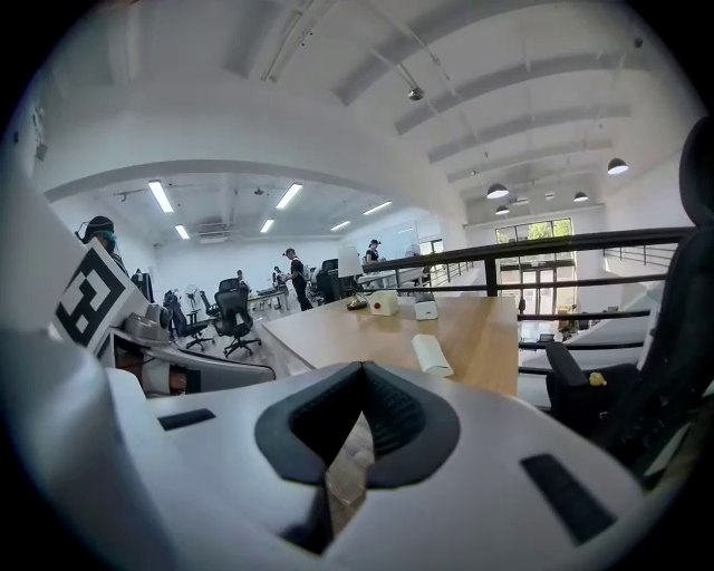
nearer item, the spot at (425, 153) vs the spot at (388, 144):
the spot at (388, 144)
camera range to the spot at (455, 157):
345 cm
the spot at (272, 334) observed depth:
76 cm
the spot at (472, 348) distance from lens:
37 cm
